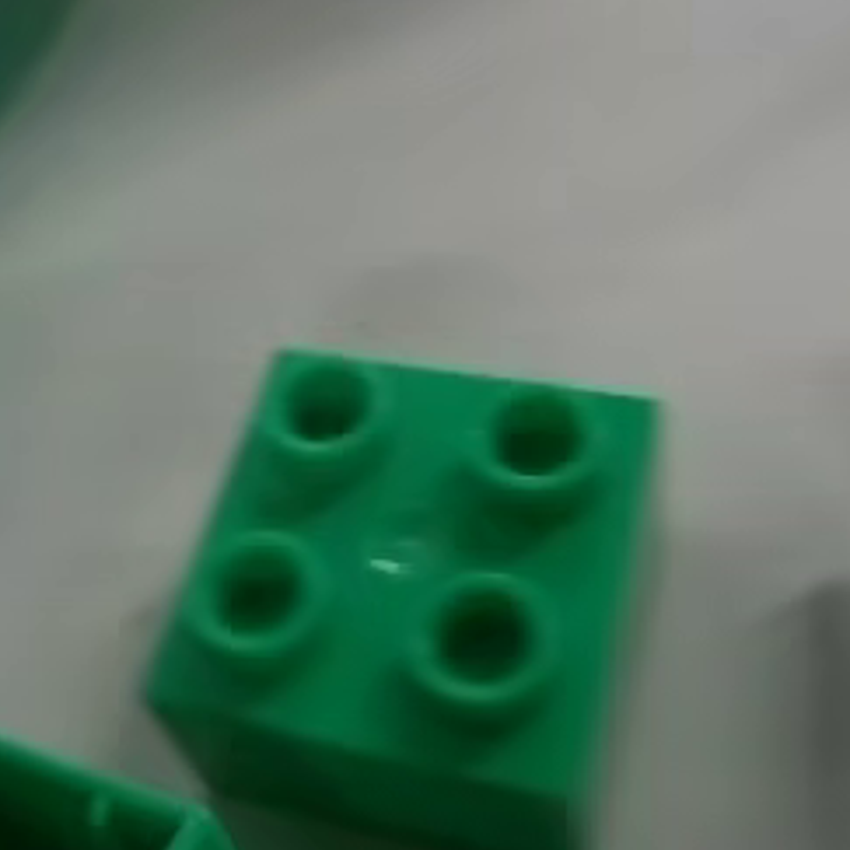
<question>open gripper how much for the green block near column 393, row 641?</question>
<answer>1.3 in</answer>
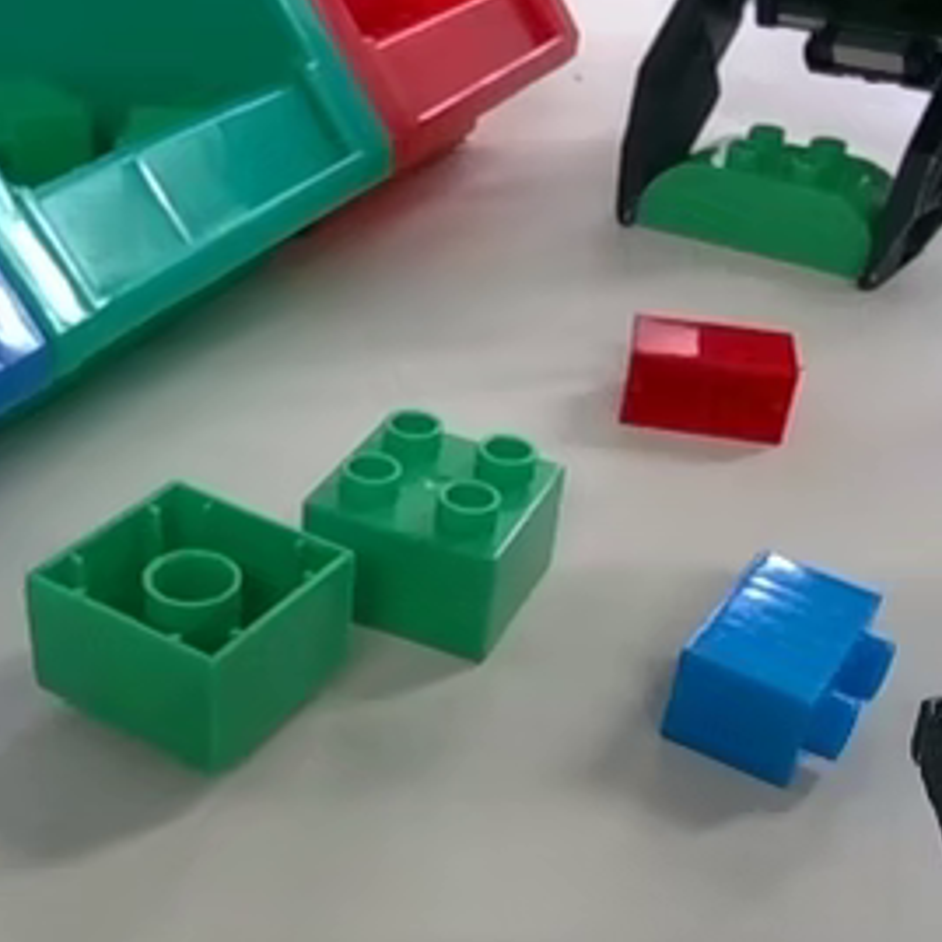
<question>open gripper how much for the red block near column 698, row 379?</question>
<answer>0.8 in</answer>
